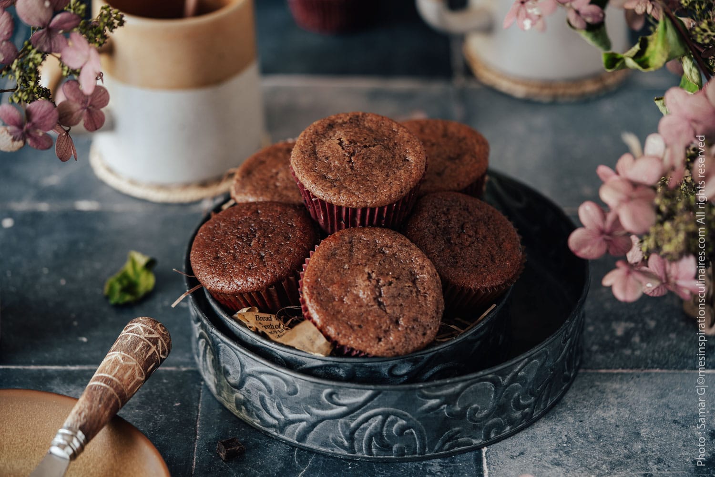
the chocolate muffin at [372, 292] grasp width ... 70 mm
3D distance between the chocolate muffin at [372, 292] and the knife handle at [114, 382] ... 129 mm
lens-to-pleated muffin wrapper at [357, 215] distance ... 517 mm
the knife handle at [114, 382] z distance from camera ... 491 mm
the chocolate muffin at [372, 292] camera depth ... 498 mm
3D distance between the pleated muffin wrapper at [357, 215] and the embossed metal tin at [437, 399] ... 98 mm
